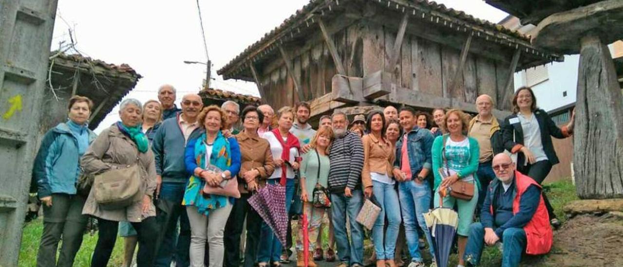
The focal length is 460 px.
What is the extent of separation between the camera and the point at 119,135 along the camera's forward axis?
13.4 ft

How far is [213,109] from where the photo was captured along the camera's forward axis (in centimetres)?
457

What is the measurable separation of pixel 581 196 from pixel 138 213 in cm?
452

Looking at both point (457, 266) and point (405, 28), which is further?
point (405, 28)

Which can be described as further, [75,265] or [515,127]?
[75,265]

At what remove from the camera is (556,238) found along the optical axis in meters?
4.84

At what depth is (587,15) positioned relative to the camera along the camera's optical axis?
4781 mm

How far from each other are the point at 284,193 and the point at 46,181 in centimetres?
226

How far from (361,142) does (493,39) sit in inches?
223

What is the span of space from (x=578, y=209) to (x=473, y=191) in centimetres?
115

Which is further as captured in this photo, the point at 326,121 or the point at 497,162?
the point at 326,121

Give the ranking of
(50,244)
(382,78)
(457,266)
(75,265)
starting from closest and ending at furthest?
1. (50,244)
2. (457,266)
3. (75,265)
4. (382,78)

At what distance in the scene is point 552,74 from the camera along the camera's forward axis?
20719mm

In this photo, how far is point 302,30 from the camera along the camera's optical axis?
9.23m

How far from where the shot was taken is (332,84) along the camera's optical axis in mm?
8195

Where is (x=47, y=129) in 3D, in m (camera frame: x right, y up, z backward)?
(-5.91, 0.09, -10.31)

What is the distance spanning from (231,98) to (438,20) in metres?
5.05

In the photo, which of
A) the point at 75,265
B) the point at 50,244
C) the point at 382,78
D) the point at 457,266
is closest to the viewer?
the point at 50,244

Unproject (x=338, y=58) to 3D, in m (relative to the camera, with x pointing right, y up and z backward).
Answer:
(0.52, 1.44, -8.79)

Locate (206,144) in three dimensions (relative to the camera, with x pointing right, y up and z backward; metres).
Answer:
(-1.03, -0.11, -4.51)

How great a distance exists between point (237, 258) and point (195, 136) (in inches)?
50.8

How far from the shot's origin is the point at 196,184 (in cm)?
431

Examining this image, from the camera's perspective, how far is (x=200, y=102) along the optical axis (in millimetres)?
4773
